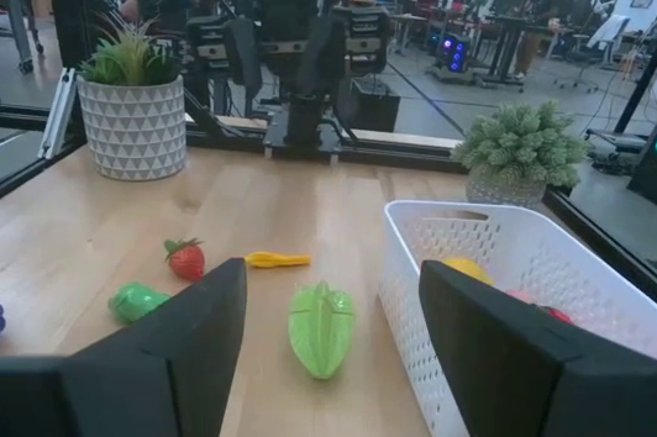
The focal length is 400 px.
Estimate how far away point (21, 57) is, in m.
3.984
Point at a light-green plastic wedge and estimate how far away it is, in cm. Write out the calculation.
Position in the image: (321, 320)
Edge pixels: (312, 375), (327, 286)
Span in the image = sqrt((327 - 312)**2 + (375 - 286)**2) = 90 px
Actual span ~ 6.8 cm
Distance = focal length * actual span / span in the image = 400 * 6.8 / 90 = 30.2 cm
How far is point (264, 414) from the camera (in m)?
0.261
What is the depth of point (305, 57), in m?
0.346
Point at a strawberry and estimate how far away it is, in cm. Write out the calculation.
Position in the image: (187, 257)
Edge pixels: (184, 241), (185, 279)
Span in the image = sqrt((185 - 184)**2 + (279 - 241)**2) = 38 px
Actual span ~ 3.5 cm
Distance = focal length * actual span / span in the image = 400 * 3.5 / 38 = 36.8 cm
